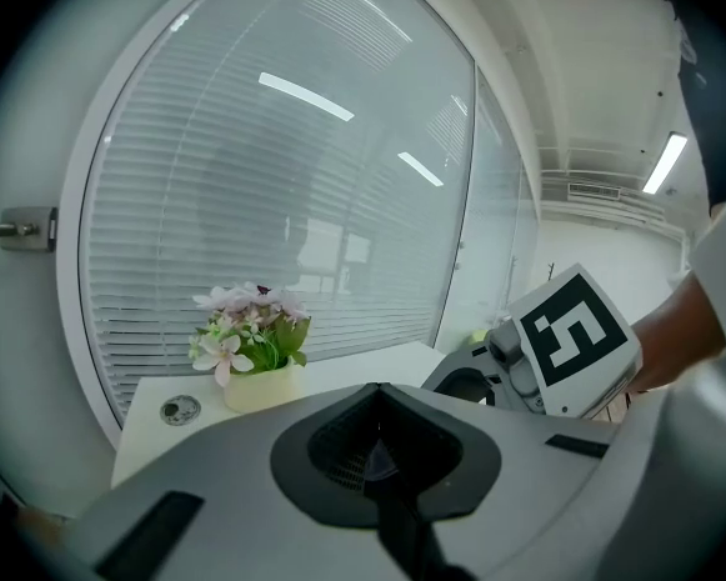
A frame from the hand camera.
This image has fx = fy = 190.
Please tell me the depth of the surface at (399, 256) as seen from the camera. Answer in inches. Just the number.
21.6
Pick the nearer of the surface at (364, 215) and the surface at (491, 229).
surface at (364, 215)
How much is the distance from the surface at (517, 204) to the surface at (410, 269)? Answer in inches. Just the number.
59.2
